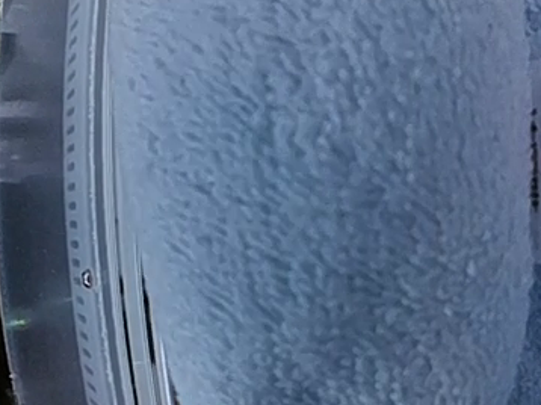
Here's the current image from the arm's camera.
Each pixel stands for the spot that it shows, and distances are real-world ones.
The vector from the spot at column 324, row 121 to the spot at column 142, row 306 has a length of 192 millimeters.
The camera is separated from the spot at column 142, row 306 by 224 millimeters.
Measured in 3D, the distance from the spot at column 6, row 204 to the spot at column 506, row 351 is 567 millimeters.
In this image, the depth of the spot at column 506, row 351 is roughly 55 millimeters.
